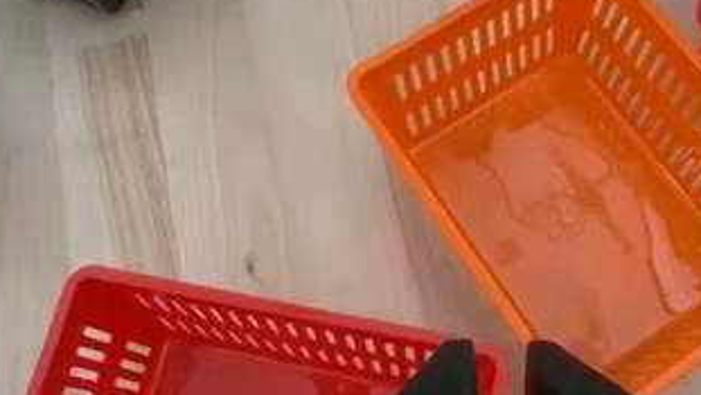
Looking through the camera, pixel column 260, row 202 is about 31.9 centimeters away.
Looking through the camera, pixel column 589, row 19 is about 29.2 centimeters away.
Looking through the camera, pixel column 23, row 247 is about 32.9 centimeters away.
